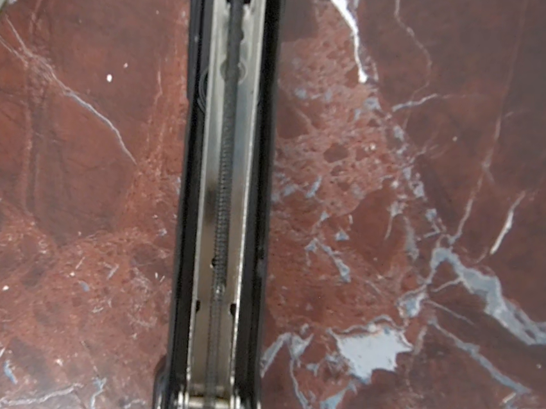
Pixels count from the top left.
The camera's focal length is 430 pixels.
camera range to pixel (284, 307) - 5 in
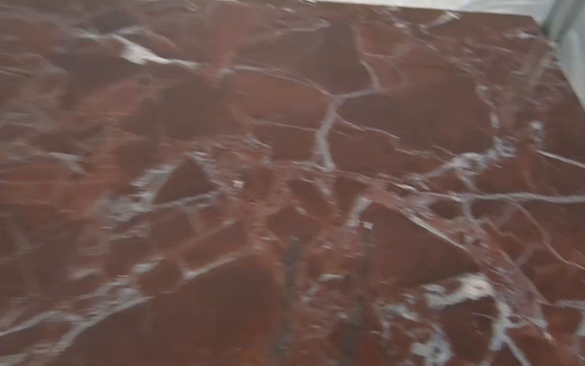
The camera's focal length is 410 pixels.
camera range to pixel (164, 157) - 13 in
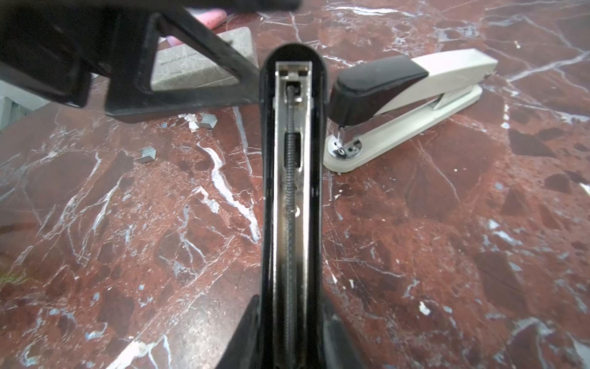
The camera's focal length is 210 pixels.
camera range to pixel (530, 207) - 6 in
